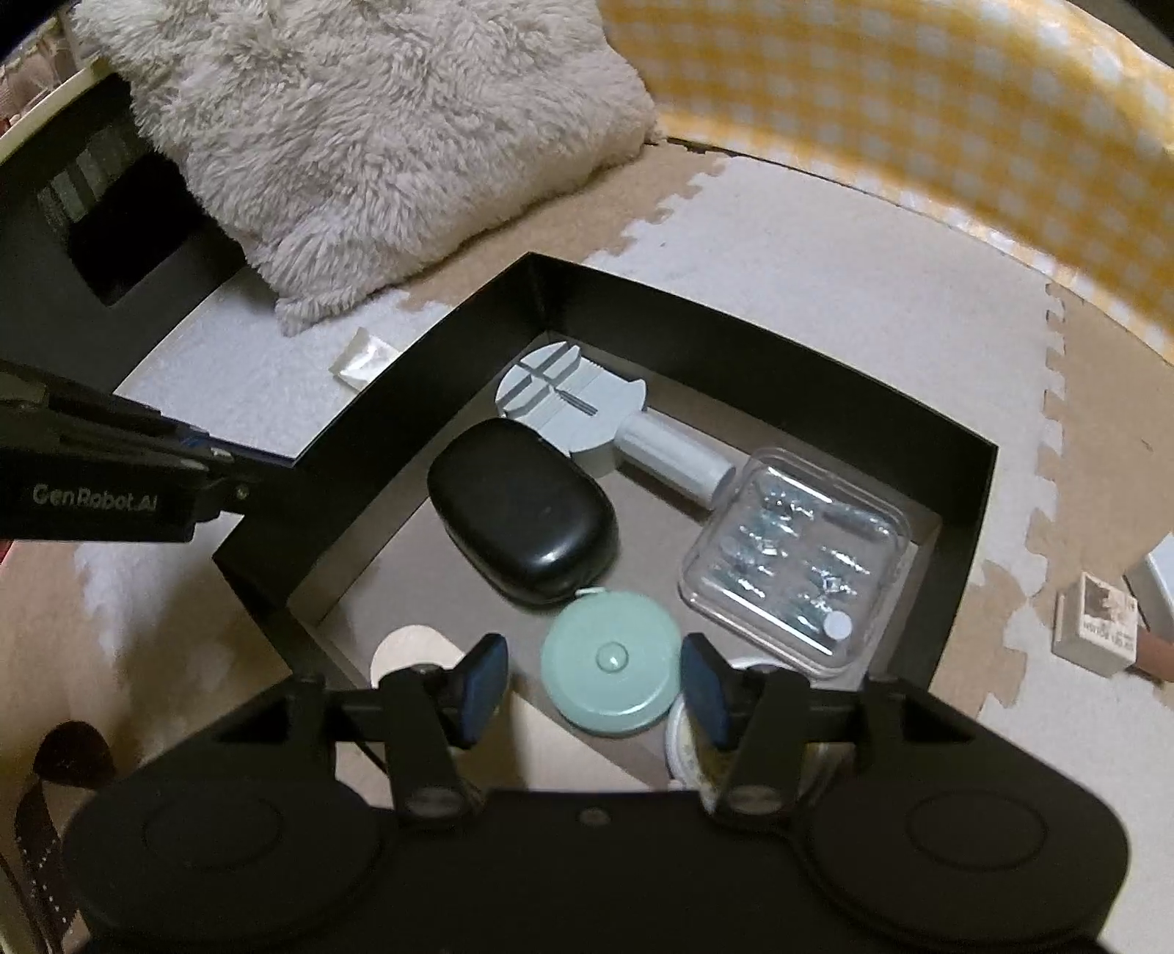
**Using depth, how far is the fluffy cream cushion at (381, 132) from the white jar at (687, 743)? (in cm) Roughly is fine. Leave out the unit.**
35

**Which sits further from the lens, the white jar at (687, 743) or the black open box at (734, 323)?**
black open box

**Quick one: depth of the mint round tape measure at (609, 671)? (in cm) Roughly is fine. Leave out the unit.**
17

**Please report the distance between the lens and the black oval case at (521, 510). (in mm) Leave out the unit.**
188

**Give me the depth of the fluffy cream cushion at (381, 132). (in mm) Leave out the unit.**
248

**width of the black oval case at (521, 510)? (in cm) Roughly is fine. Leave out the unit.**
5

